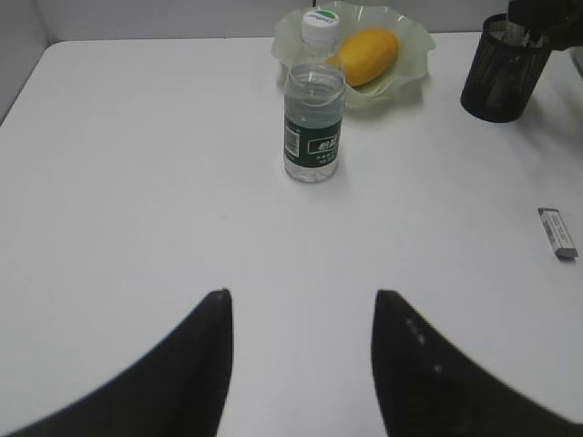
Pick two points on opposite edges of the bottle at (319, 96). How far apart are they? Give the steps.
Real span ~ 5.5 cm
Opposite edges: (285, 96), (344, 96)
Span in the image = 344 - 285 = 59 px
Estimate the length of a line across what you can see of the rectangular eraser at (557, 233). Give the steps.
Real span ~ 5.4 cm
Opposite edges: (546, 209), (568, 257)
Span in the image = sqrt((568 - 546)**2 + (257 - 209)**2) = 53 px
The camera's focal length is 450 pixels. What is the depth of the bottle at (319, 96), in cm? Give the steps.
Distance = focal length * real span / span in the image = 450 * 5.5 / 59 = 41.9 cm
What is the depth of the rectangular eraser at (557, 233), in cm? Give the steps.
Distance = focal length * real span / span in the image = 450 * 5.4 / 53 = 45.8 cm
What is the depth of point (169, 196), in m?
0.467
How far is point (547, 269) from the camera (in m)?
0.414
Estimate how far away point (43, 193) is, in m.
0.467
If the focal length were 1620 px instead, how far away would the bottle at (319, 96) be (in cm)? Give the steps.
Distance = focal length * real span / span in the image = 1620 * 5.5 / 59 = 151.0 cm
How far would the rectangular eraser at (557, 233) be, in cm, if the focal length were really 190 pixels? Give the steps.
Distance = focal length * real span / span in the image = 190 * 5.4 / 53 = 19.4 cm
